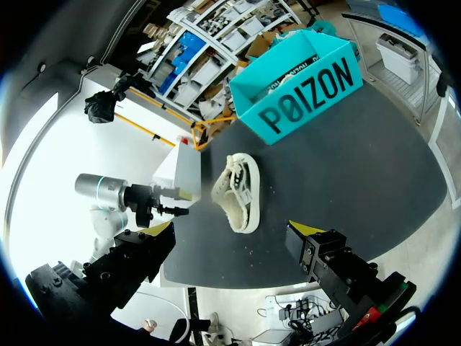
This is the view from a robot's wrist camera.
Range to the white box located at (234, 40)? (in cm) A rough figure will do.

147 cm

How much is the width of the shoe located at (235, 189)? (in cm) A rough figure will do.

14 cm

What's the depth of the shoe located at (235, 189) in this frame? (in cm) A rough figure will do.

39 cm

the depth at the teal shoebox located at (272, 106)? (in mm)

362 mm

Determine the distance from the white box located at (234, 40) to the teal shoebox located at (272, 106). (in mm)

1926 mm

